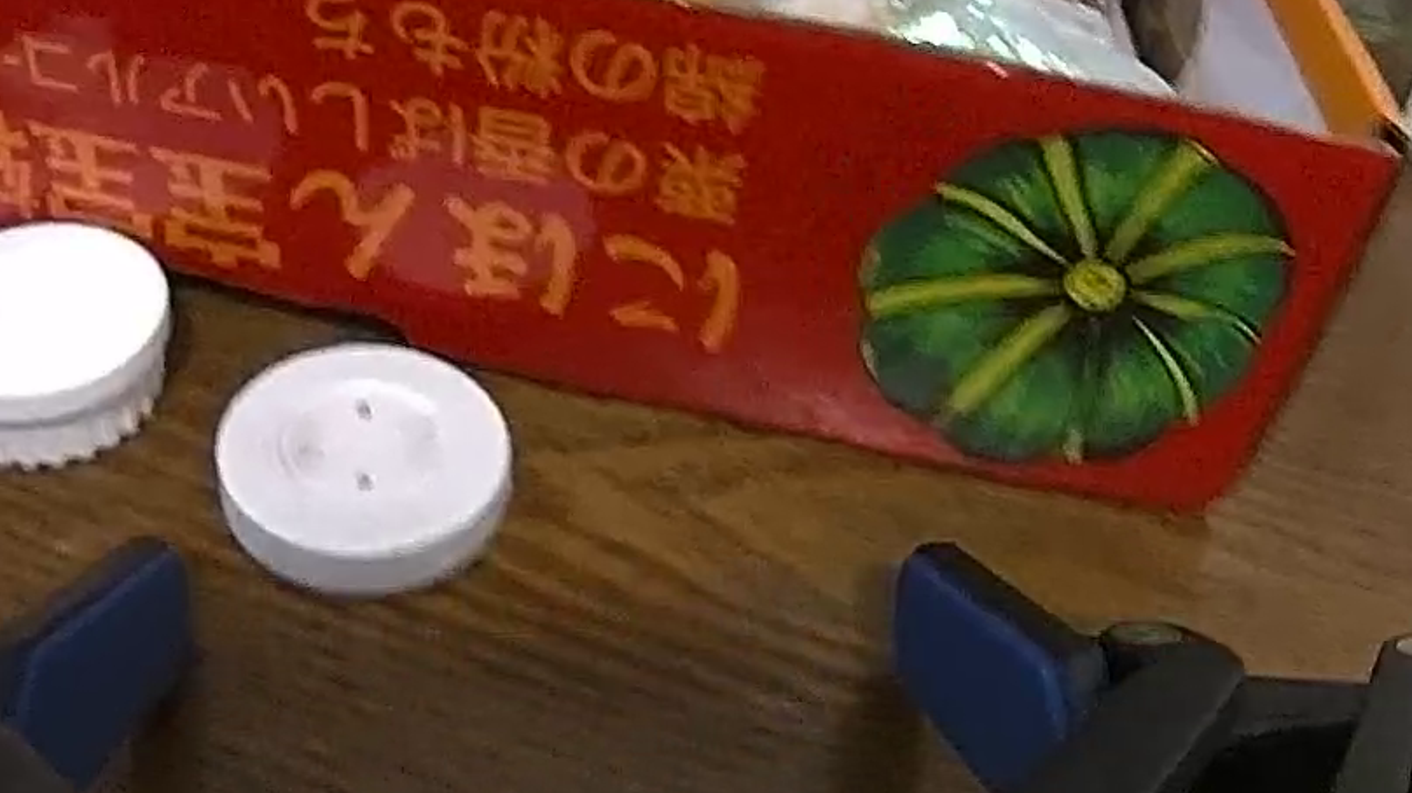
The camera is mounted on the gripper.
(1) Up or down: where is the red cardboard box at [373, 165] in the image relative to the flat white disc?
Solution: up
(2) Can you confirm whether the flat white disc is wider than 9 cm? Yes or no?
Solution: No
